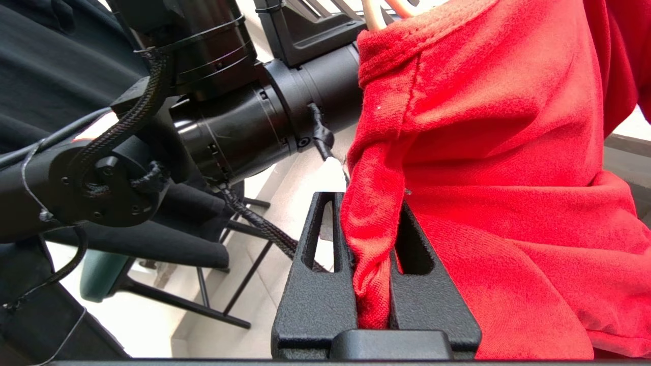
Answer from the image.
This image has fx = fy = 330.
Q: Which one is closer up, point (220,123) or point (64,83)?
A: Point (220,123)
Q: From the camera's viewpoint, is point (101,78) closer in than point (262,310)?
A: Yes
Q: Compare the depth of point (144,273) and point (178,48). Which is farther?
A: Point (144,273)
Q: How far is point (68,16) from where the picture was taken?
A: 623 millimetres
Q: Determine the distance from point (101,78) to point (68,16).
A: 126 millimetres
Q: What's the as-the-crow-flies distance from point (178,48) to point (220,123)?
A: 43 millimetres
